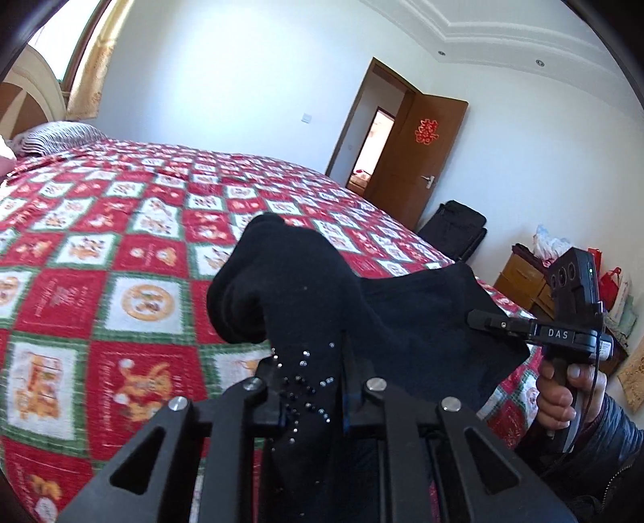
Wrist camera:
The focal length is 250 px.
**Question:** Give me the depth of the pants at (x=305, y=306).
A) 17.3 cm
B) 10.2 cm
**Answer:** B) 10.2 cm

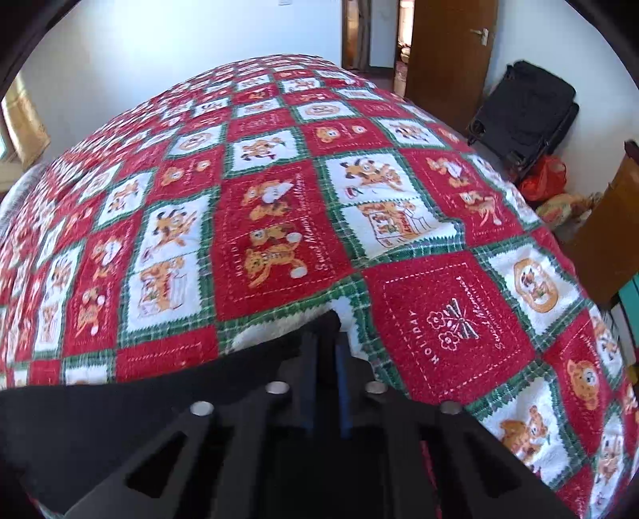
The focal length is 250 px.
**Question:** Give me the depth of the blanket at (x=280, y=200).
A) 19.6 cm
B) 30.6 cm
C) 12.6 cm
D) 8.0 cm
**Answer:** A) 19.6 cm

